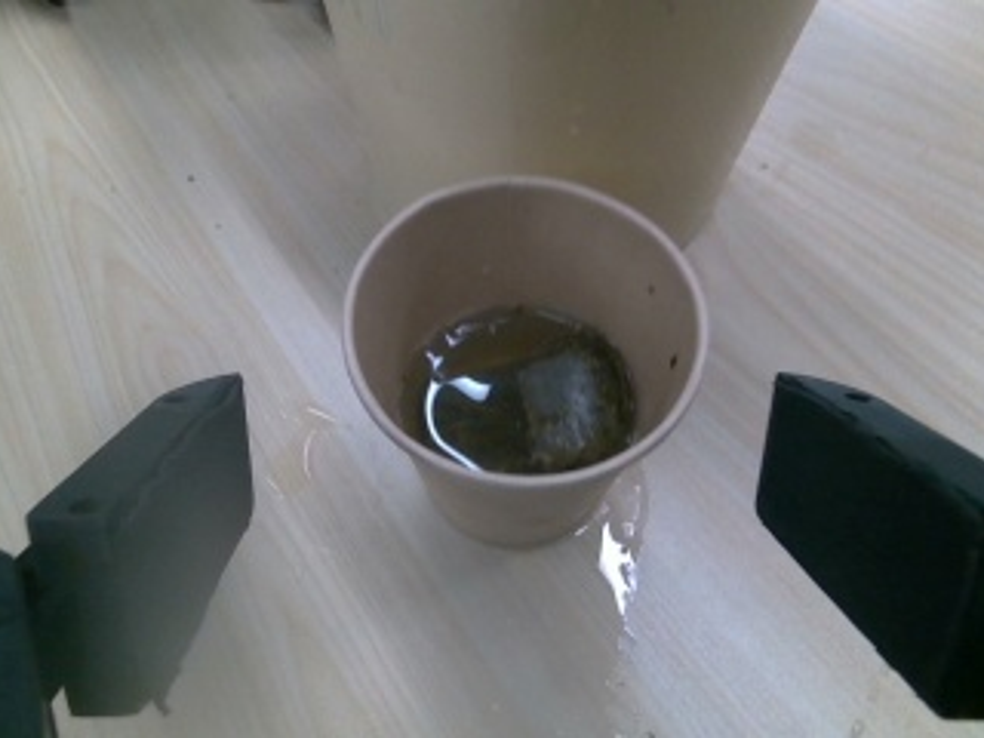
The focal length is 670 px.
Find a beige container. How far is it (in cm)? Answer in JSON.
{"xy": [601, 93], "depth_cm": 15.9}
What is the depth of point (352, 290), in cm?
14.0
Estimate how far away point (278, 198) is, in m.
0.269
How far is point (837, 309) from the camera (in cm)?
22.5
